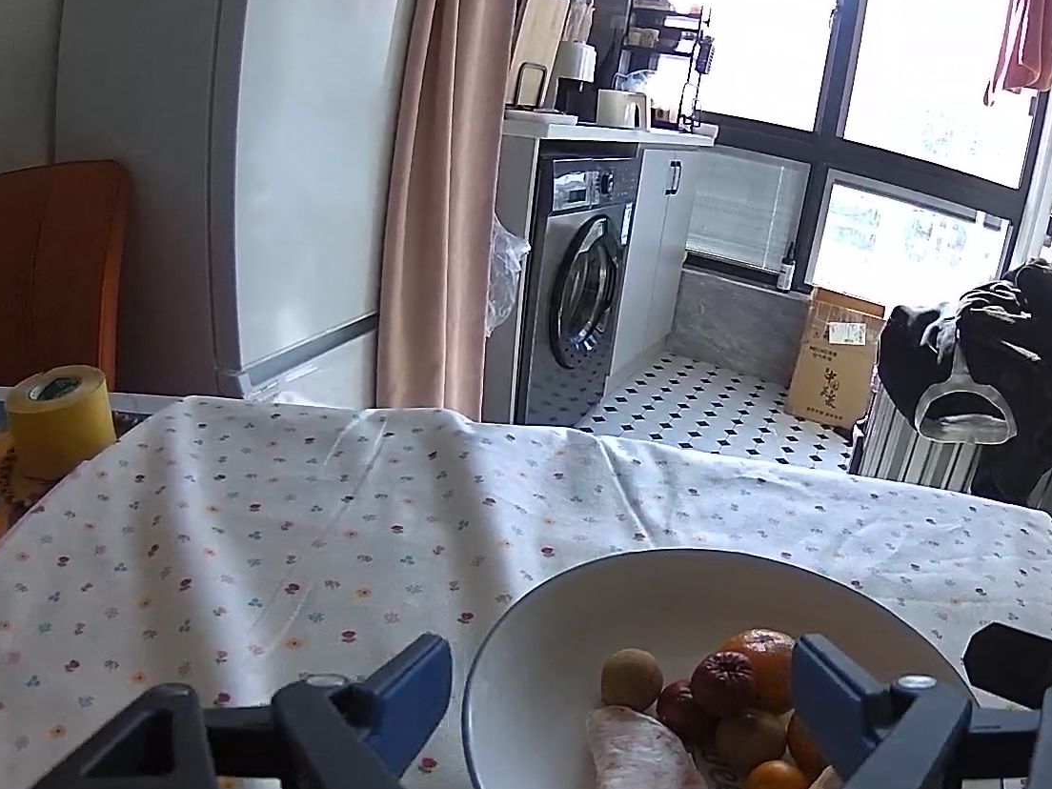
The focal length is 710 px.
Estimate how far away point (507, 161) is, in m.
1.447
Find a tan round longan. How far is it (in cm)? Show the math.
Location: (632, 675)
Opposite edges: (601, 674), (662, 684)
Apparent size = sqrt((662 - 601)**2 + (684 - 674)**2) = 62 px
Actual size ~ 2.5 cm
Distance = focal length * actual size / apparent size = 710 * 2.5 / 62 = 28.6 cm
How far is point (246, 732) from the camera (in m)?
0.084
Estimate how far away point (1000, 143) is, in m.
2.133
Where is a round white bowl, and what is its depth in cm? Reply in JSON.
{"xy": [528, 652], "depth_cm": 27.0}
